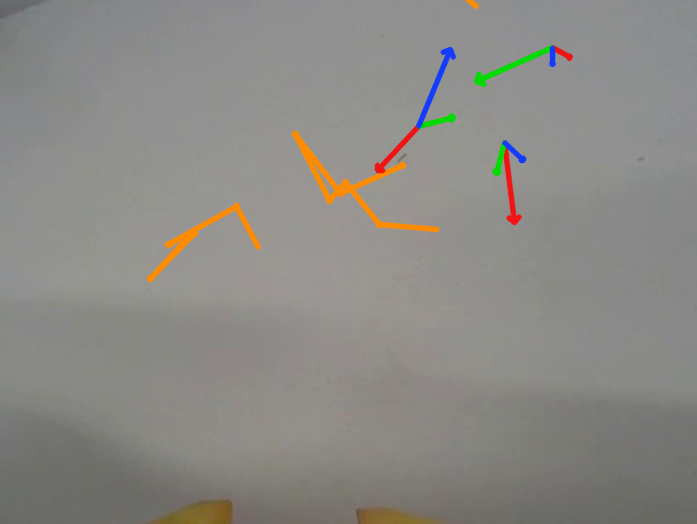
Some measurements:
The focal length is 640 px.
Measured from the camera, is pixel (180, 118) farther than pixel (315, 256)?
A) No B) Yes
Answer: B) Yes
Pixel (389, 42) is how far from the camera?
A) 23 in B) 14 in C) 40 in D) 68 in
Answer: B) 14 in
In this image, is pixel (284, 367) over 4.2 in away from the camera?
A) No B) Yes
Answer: B) Yes
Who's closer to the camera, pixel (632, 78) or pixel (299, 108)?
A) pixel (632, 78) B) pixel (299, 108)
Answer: A) pixel (632, 78)
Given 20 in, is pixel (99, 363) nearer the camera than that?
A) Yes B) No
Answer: A) Yes
